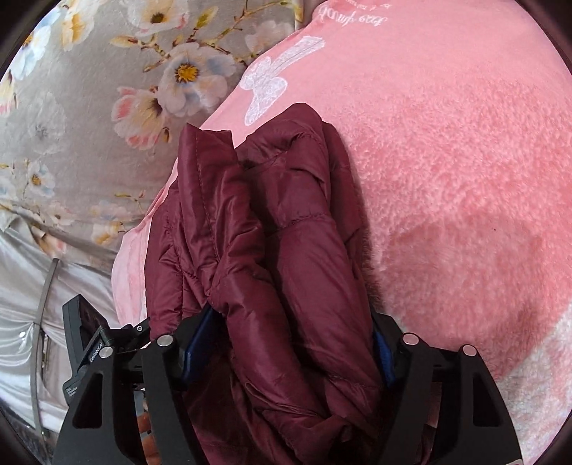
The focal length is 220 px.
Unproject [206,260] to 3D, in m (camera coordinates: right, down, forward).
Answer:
(-0.042, 0.009, 0.110)

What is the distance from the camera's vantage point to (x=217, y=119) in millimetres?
487

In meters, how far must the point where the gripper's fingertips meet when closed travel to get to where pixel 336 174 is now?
0.09

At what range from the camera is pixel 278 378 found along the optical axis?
7.4 cm

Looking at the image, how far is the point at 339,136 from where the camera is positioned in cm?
17.5

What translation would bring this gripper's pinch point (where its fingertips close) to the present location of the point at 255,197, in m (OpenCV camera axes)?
(-0.020, -0.064, 0.002)

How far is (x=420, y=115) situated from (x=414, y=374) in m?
0.16

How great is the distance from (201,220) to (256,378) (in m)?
0.08

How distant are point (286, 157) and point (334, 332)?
10.2 centimetres

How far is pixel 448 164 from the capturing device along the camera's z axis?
100 millimetres

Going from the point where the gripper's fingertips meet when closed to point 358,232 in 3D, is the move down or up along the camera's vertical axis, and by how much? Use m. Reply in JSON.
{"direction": "up", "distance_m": 0.043}

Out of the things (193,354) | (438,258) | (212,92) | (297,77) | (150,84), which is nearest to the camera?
(193,354)

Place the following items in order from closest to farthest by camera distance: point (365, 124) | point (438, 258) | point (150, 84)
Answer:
point (438, 258), point (365, 124), point (150, 84)

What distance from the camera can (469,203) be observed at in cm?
8.7

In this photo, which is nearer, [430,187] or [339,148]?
[430,187]

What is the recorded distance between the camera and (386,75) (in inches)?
6.12

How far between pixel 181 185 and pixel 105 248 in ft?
3.29

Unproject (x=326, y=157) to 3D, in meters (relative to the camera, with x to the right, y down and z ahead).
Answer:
(0.023, -0.050, 0.123)

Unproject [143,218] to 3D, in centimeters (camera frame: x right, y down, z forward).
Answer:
(-58.4, -10.3, 76.5)

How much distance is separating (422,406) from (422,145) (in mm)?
143

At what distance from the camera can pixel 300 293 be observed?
0.10 meters

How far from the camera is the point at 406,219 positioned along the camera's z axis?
11.3 centimetres

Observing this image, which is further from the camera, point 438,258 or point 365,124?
point 365,124

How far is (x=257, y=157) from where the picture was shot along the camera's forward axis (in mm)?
151

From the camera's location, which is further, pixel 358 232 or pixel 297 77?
pixel 297 77

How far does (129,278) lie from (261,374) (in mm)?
828

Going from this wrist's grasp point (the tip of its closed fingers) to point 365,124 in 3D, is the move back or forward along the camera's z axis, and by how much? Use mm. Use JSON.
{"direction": "forward", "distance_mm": 28}
